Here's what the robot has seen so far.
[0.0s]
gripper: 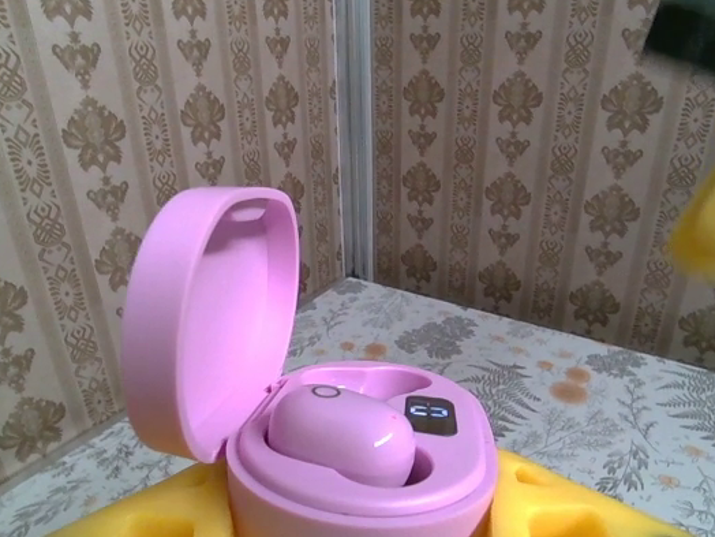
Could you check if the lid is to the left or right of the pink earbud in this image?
Left

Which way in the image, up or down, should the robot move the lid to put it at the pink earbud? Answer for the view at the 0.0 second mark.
Down

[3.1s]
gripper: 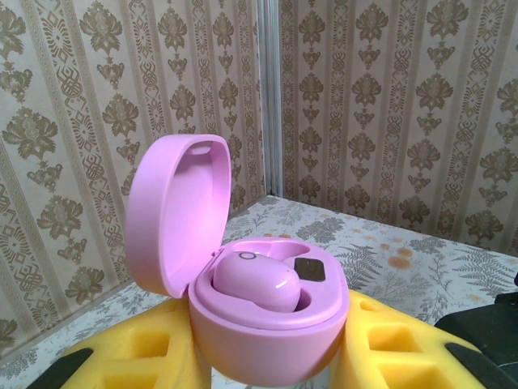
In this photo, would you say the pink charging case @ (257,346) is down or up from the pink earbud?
Down

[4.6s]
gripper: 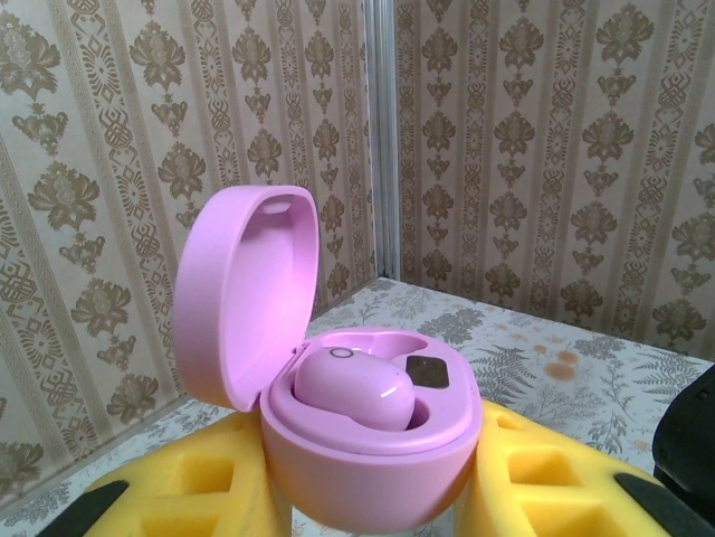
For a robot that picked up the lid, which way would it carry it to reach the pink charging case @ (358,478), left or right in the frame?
Right

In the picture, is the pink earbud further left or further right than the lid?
Right

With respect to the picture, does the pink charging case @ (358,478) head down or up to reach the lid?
Up

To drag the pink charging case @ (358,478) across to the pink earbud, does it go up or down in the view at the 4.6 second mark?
Up

